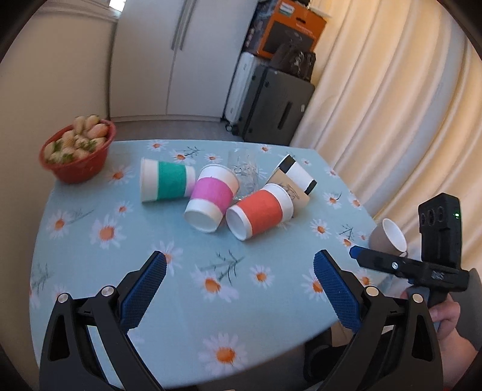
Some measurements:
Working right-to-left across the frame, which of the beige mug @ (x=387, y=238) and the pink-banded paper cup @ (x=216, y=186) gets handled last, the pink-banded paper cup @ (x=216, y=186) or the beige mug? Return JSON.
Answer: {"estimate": "the pink-banded paper cup"}
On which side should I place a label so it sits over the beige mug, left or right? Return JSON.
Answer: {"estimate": "right"}
